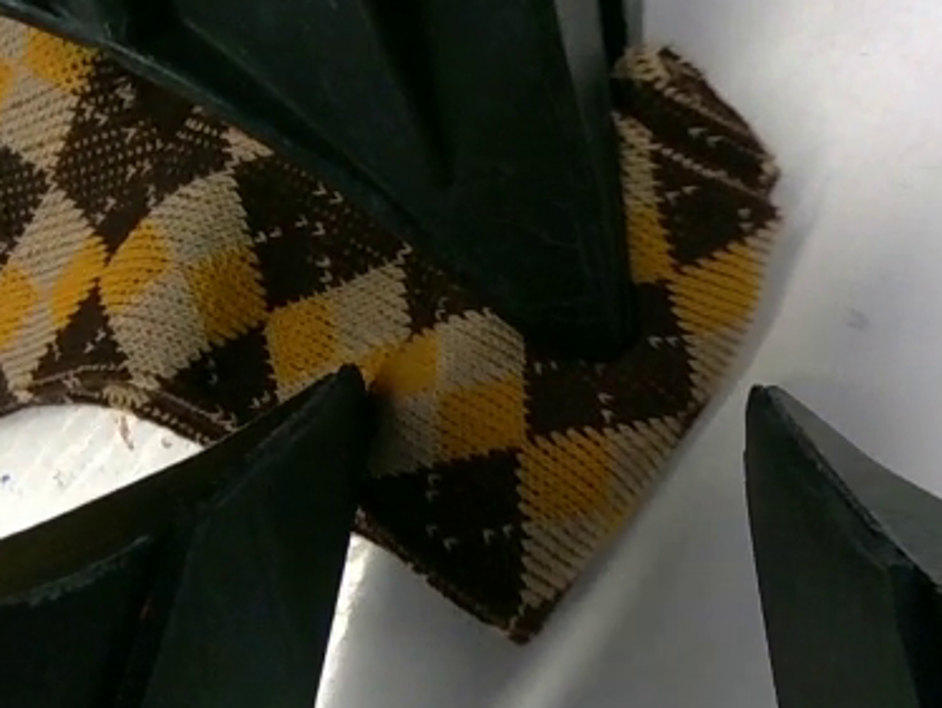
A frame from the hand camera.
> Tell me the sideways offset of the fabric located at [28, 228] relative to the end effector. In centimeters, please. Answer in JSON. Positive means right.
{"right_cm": -9}
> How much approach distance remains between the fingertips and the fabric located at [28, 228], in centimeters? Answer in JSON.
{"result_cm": 3}
